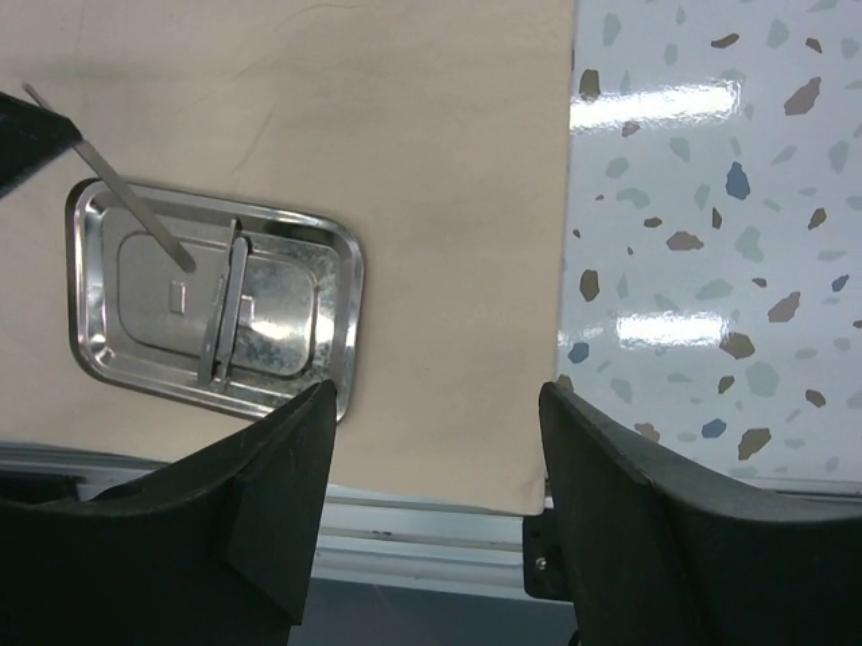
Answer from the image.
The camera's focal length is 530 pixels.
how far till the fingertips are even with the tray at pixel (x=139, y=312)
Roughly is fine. 198 millimetres ahead.
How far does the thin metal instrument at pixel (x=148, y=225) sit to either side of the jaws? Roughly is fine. That's 217 millimetres to the left.
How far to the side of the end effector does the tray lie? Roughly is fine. Should be 241 millimetres to the left.
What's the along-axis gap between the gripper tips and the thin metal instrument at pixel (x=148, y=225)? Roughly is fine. 228 millimetres.
